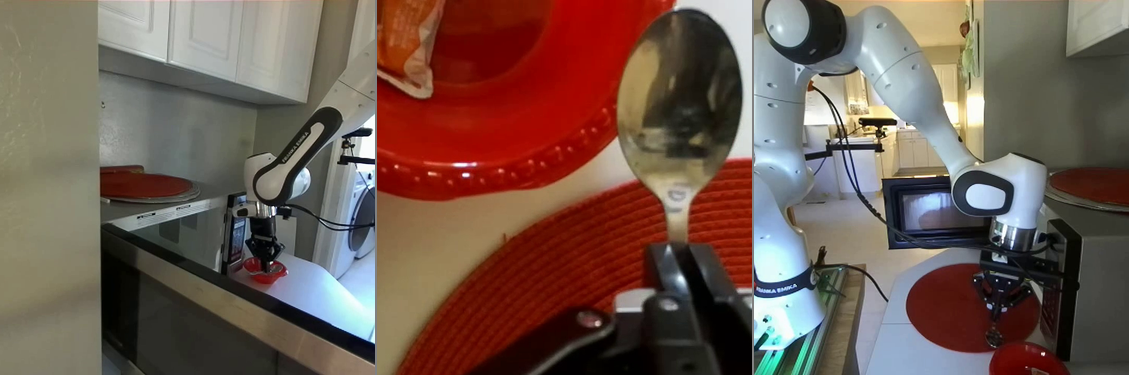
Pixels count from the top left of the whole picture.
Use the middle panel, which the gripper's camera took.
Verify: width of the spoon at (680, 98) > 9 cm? No
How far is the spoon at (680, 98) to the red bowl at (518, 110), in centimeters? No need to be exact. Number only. 7
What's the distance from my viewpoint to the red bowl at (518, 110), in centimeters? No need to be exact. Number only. 22
